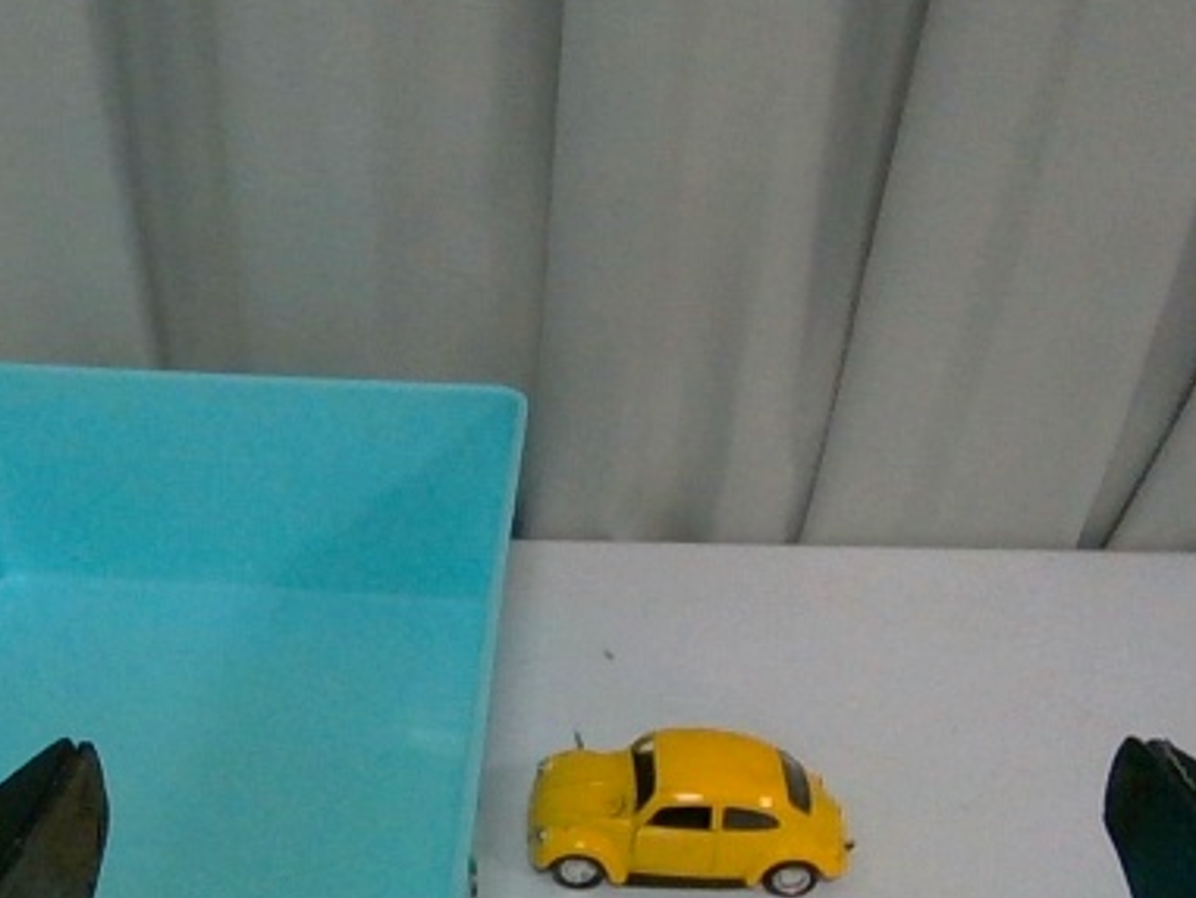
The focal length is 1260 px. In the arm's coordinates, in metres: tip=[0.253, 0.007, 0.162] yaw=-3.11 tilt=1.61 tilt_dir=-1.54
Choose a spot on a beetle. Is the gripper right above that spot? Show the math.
Beetle: pixel (692, 811)
Spot straight below the gripper: below the image
Offset right in the image ≈ 0.065 m
Offset up in the image ≈ 0.224 m
Image right, in the arm's axes = (cos(yaw), sin(yaw)) = (cos(-3.11), sin(-3.11)) = (-1.000, -0.032)
Image up, in the arm's axes = (-sin(yaw), cos(yaw)) = (0.032, -1.000)
Move = offset right * image right + offset up * image up = 0.065 * (-1.000, -0.032) + 0.224 * (0.032, -1.000) = (-0.058, -0.226) m
Target = tip + move = (0.253, 0.007) + (-0.058, -0.226) = (0.195, -0.219) m
Distance to move = sqrt((-0.058)^2 + (-0.226)^2) = 0.233 m
Lined up (within 0.02 m)? 0.233 >= 0.02, so no
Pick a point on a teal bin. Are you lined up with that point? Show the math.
Teal bin: pixel (227, 394)
Spot straight below the gripper: below the image
Offset right in the image ≈ -0.104 m
Offset up in the image ≈ 0.378 m
Image right, in the arm's axes = (cos(yaw), sin(yaw)) = (cos(-3.11), sin(-3.11)) = (-1.000, -0.032)
Image up, in the arm's axes = (-sin(yaw), cos(yaw)) = (0.032, -1.000)
Move = offset right * image right + offset up * image up = -0.104 * (-1.000, -0.032) + 0.378 * (0.032, -1.000) = (0.116, -0.375) m
Target = tip + move = (0.253, 0.007) + (0.116, -0.375) = (0.369, -0.368) m
Distance to move = sqrt(0.116^2 + (-0.375)^2) = 0.393 m
Lined up (within 0.02 m)? 0.393 >= 0.02, so no
